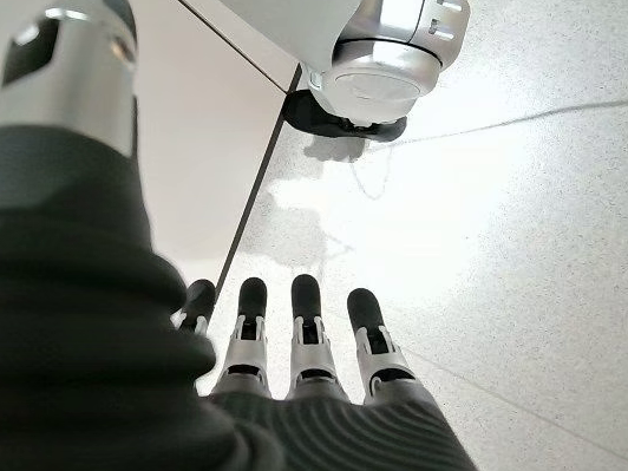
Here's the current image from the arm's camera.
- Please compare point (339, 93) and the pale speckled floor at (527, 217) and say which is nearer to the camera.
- Point (339, 93).
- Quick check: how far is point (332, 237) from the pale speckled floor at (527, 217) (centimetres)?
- Somewhere around 26.7 cm.
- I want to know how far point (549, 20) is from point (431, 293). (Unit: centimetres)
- About 39.8 cm, straight-line.
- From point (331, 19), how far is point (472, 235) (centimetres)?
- Estimated: 44.5 cm.
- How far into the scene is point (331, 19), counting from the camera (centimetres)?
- Somewhere near 21.4 cm.
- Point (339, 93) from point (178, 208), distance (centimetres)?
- Roughly 20.2 cm.
